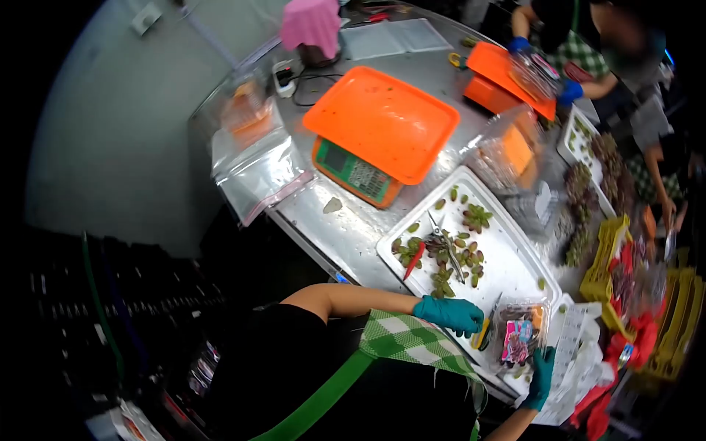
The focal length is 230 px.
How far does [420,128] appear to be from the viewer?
445 mm

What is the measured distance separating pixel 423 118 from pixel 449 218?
241 mm

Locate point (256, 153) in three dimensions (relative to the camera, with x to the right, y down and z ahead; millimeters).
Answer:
(-314, -206, 557)

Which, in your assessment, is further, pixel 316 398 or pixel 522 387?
pixel 522 387

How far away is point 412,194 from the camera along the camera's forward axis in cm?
54.7

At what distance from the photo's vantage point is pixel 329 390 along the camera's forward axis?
5.17 inches

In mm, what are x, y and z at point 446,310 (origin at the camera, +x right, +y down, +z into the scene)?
(126, 137, 335)

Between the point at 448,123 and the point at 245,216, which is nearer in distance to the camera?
the point at 448,123

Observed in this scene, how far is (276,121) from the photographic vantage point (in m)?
0.593

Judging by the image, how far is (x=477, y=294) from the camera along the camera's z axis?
0.485 meters

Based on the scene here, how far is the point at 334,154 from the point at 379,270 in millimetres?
290

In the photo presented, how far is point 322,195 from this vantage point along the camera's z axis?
21.78 inches

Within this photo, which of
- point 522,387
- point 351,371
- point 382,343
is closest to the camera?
point 351,371

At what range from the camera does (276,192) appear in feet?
1.806

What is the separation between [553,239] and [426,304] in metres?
0.509

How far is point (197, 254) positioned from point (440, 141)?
152.2 cm

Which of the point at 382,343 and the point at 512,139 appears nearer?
the point at 382,343

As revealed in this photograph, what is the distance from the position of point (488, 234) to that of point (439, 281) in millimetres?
176

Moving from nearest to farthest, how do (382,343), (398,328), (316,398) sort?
(316,398) → (382,343) → (398,328)

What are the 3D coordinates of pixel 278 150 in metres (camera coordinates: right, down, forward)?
(-0.248, -0.211, 0.566)

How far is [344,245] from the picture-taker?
536mm

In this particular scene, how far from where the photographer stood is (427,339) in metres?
0.227

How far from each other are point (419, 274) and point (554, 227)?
45.8 cm
